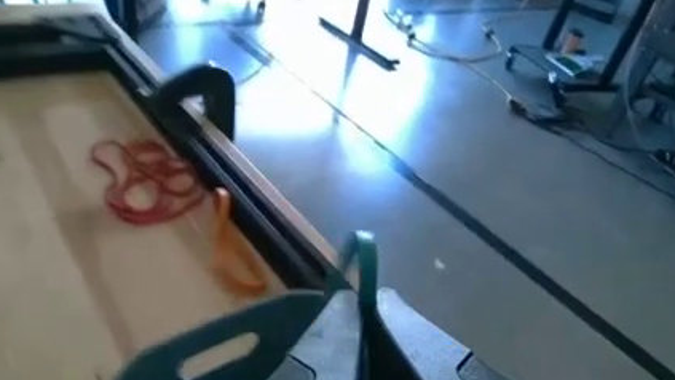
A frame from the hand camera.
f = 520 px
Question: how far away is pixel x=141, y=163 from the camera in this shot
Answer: 35.7 centimetres

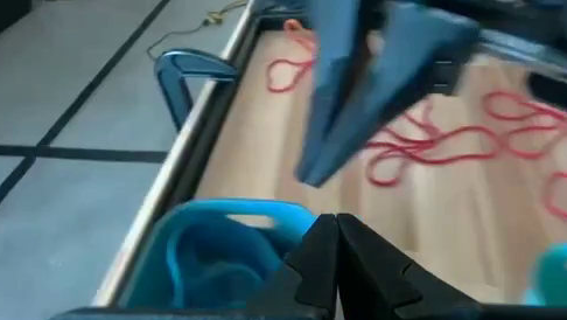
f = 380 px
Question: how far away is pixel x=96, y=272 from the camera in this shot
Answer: 129.7 centimetres

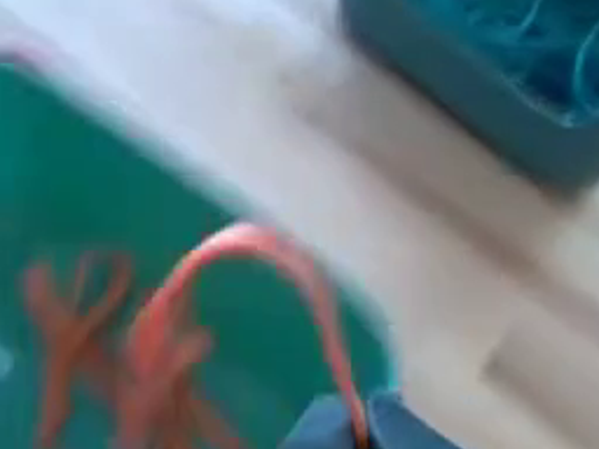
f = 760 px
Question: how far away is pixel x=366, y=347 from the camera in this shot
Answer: 18.8 centimetres

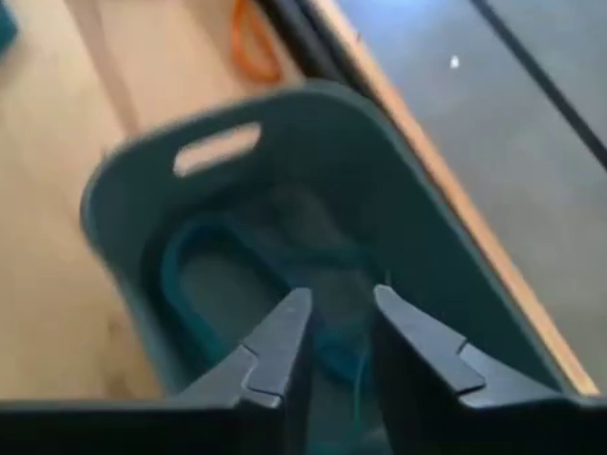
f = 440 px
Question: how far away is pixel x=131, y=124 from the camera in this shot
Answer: 20.3 centimetres

